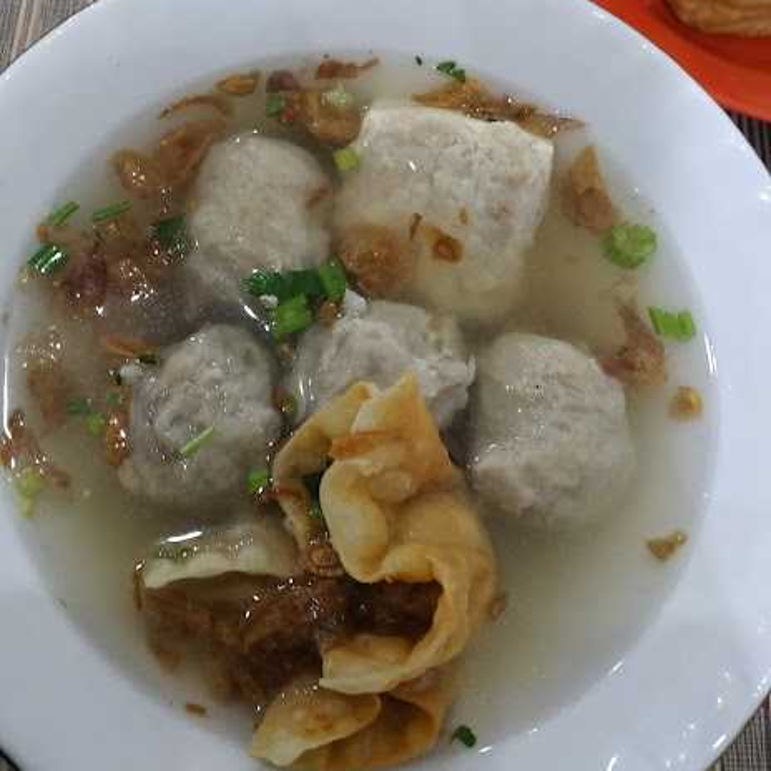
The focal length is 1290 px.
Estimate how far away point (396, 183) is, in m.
0.284
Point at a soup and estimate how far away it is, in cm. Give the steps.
Position in the image: (323, 311)
Opposite edges: (9, 326), (712, 431)
Size in pixels = sqrt((712 - 9)^2 + (431 - 326)^2) = 711 px
Actual size ≈ 15.3 cm
Depth = focal length * actual size / size in pixels = 1290 * 15.3 / 711 = 27.8 cm
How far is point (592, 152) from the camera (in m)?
0.291
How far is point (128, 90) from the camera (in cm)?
27.4
